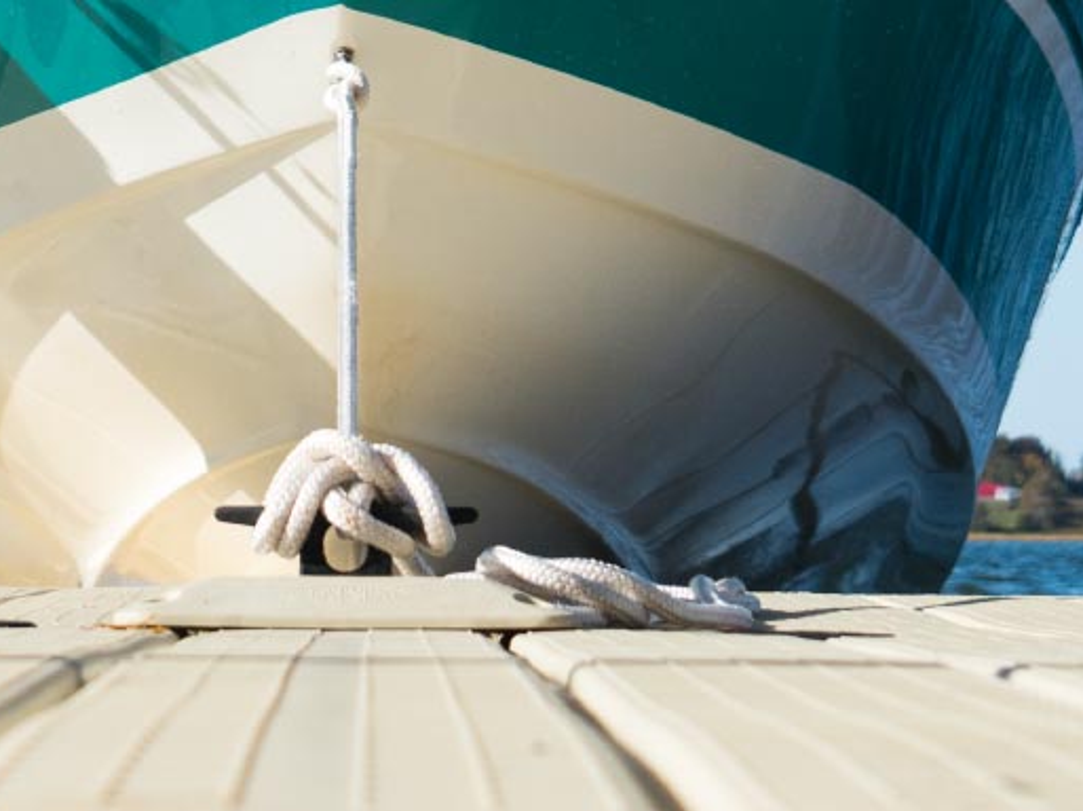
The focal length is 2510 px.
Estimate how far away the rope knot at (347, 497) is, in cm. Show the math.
Edges: (250, 529), (457, 529)
Physical size ≈ 23.2 cm
Size in pixels = 457 − 250 = 207 px
Distance = focal length × physical size / size in pixels = 2510 × 23.2 / 207 = 281.3 cm
